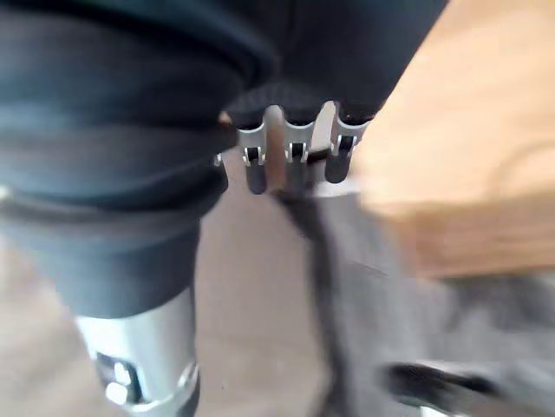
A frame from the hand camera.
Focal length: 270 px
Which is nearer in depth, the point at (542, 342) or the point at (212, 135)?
point at (212, 135)
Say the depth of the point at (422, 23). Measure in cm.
6.5
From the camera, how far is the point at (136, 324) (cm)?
8.4
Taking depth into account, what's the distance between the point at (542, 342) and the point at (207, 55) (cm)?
61.0
